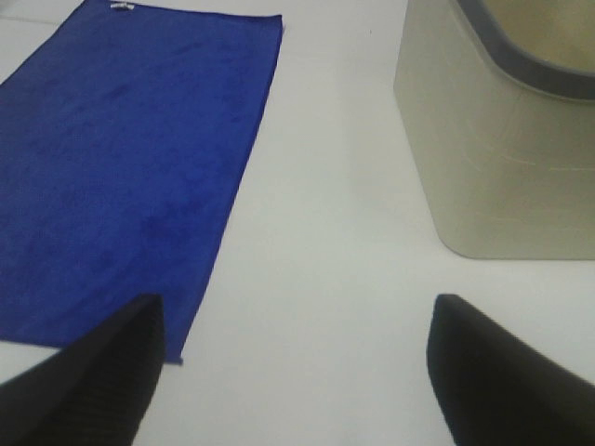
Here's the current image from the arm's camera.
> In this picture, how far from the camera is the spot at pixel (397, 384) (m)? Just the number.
0.245
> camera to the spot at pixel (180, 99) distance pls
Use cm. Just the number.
39.4
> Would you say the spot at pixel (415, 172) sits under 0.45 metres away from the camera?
Yes
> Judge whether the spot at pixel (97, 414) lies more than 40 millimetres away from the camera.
Yes
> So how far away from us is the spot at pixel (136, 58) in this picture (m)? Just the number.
0.434
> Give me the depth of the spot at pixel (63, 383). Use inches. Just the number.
3.1
